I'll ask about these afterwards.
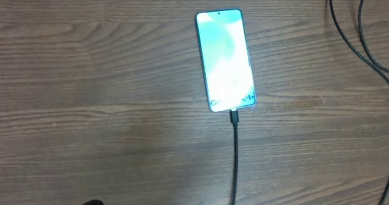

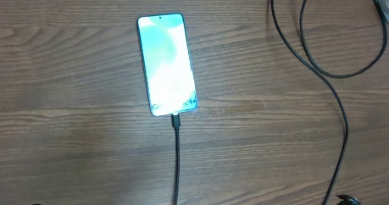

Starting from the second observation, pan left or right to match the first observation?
left
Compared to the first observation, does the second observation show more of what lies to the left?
no
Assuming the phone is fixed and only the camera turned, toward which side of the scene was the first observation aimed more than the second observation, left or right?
left
